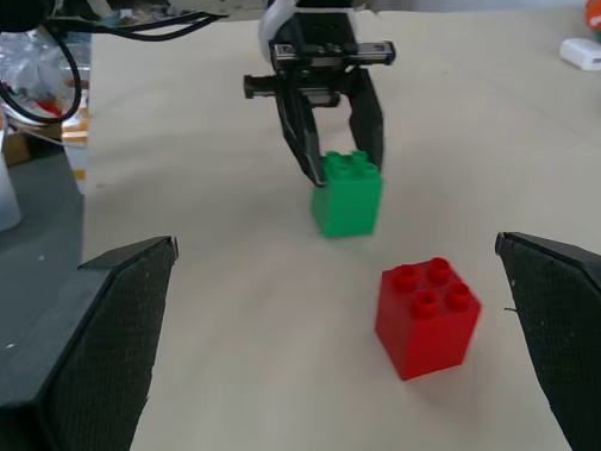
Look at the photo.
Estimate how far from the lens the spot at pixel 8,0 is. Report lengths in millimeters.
Roughly 243 millimeters

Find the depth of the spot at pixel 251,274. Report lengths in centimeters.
Roughly 25.6 centimeters

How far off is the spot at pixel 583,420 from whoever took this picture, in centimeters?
Roughly 7.2 centimeters

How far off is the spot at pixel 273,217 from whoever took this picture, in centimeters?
Roughly 29.6 centimeters

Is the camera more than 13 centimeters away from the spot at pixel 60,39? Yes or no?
Yes

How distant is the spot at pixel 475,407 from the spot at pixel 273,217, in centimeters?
Roughly 15.9 centimeters

